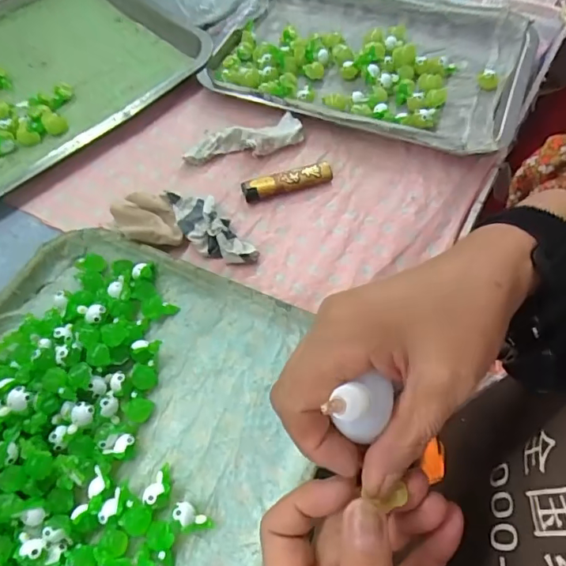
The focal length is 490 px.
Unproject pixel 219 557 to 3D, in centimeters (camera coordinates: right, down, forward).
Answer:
(-3.7, 16.1, 28.5)

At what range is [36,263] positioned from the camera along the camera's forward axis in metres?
0.379

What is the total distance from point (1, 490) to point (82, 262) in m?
0.171

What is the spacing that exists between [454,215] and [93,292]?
0.990 ft

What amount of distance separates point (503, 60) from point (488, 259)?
36.2cm

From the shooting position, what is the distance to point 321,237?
0.407m

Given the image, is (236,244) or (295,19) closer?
(236,244)

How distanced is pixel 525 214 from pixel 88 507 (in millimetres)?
298

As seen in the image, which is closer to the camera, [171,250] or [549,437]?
[549,437]

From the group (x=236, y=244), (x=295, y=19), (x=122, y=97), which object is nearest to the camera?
(x=236, y=244)

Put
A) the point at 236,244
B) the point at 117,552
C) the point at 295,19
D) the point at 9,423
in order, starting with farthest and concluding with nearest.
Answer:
the point at 295,19 → the point at 236,244 → the point at 9,423 → the point at 117,552

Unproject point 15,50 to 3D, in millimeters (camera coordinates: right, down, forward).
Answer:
(-289, -251, 526)

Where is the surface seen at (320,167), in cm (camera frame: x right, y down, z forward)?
(3.3, -10.3, 43.1)

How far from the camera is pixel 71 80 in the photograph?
1.677ft

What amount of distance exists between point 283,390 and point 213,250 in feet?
0.653

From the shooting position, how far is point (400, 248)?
402mm

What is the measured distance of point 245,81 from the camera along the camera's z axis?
49.1 centimetres

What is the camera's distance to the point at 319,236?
1.339 ft

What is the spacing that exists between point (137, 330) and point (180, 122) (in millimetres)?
227

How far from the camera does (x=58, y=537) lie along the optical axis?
0.281m

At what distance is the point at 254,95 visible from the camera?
467 mm

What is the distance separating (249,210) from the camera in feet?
1.389

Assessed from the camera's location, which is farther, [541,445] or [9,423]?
[9,423]
